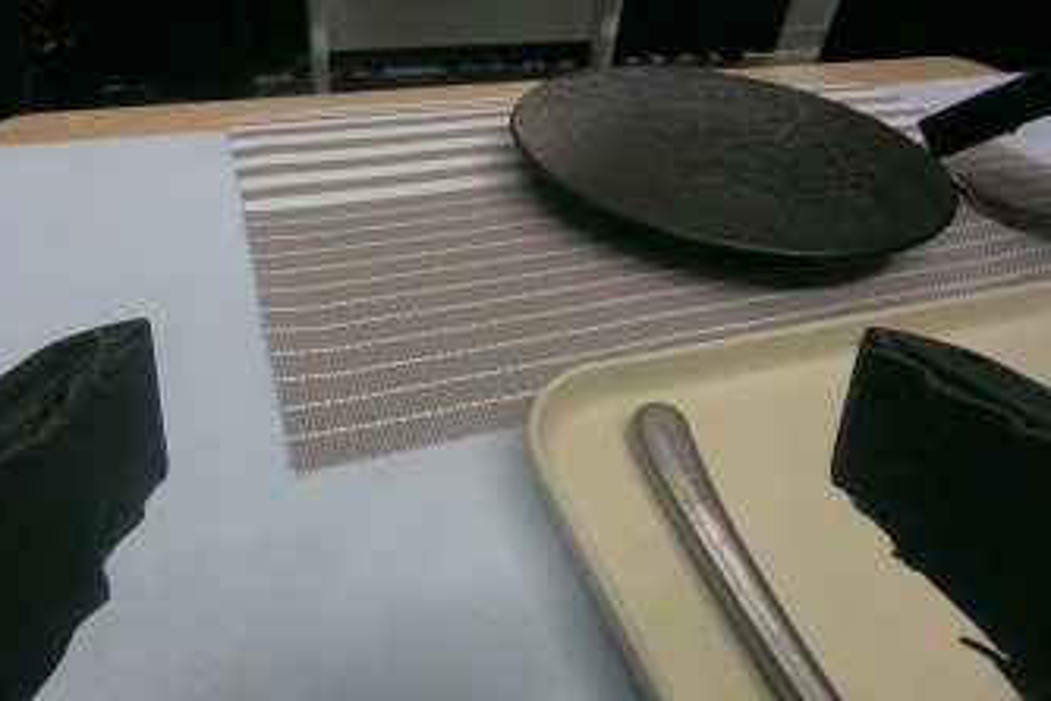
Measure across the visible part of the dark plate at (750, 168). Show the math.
Physical size ≈ 20.0 cm
Opposite edges: (513, 116), (953, 209)
Size in the image = √((953 − 513)² + (209 − 116)²) = 450 px
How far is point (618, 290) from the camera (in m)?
0.27
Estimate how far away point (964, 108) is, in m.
0.34
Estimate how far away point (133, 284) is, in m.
0.26
